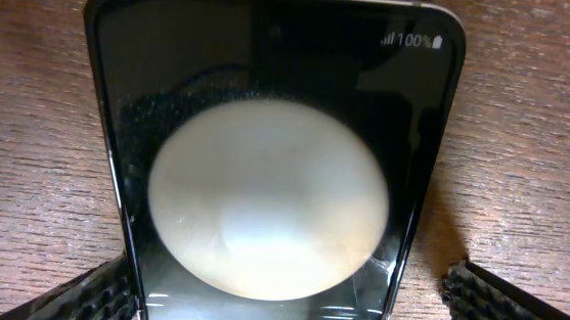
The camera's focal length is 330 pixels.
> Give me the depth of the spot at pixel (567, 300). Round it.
4 in.
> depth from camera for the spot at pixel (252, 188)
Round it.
3 in.
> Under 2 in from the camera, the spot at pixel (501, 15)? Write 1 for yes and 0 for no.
0
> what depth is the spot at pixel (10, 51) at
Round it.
3 in.
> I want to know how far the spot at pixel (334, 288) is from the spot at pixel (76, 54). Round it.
3 in.
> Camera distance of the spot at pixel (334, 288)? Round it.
4 in.
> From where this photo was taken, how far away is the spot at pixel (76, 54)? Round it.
3 in.
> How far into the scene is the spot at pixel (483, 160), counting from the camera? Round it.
3 in.
